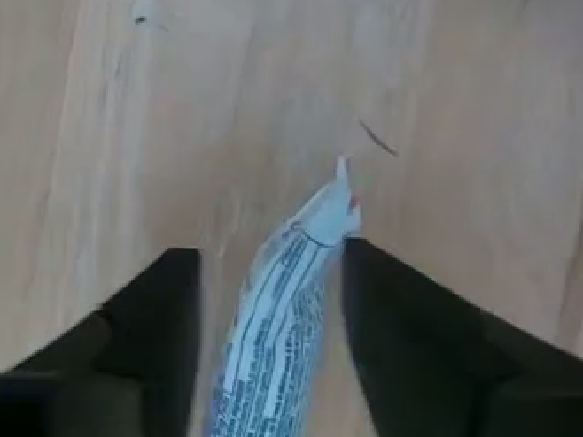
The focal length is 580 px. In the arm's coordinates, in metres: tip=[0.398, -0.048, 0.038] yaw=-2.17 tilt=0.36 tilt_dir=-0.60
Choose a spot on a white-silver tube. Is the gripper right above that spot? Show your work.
White-silver tube: at (268, 338)
Going straight down, the gripper lands at: (254, 233)
Offset right in the picture ≈ 0.002 m
Offset up in the picture ≈ -0.022 m
Picture right, in the arm's axes = (cos(yaw), sin(yaw)) = (cos(-2.17), sin(-2.17)) = (-0.564, -0.826)
Picture up, in the arm's axes = (-sin(yaw), cos(yaw)) = (0.826, -0.564)
Move = offset right * picture right + offset up * picture up = 0.002 * (-0.564, -0.826) + (-0.022) * (0.826, -0.564) = (-0.019, 0.011) m
Target = tip + move = (0.398, -0.048) + (-0.019, 0.011) = (0.379, -0.037) m
Length of the move = sqrt((-0.019)^2 + 0.011^2) = 0.022 m
Lined up (within 0.02 m)? 0.022 >= 0.02, so no
